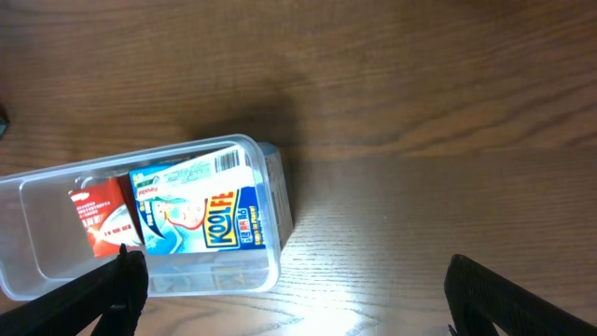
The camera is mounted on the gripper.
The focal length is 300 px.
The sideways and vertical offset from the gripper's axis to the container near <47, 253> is 29.9 centimeters to the left and 17.2 centimeters down.
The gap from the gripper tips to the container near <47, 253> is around 40.4 centimeters.
